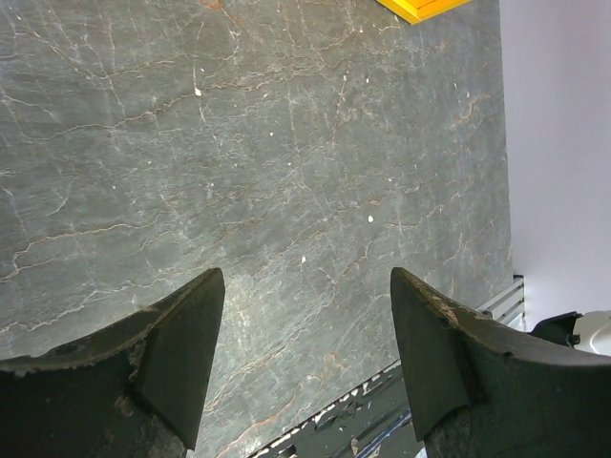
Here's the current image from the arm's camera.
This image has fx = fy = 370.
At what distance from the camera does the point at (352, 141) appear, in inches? Somewhere near 13.3 in.
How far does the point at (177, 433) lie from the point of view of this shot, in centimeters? Depth: 9.7 cm.
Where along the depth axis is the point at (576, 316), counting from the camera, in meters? 0.431 m, roughly.
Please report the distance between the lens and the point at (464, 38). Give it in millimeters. 547 mm or so.
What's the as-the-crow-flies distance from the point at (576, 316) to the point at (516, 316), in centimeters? Close to 30.0 cm.
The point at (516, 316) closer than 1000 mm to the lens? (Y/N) Y.
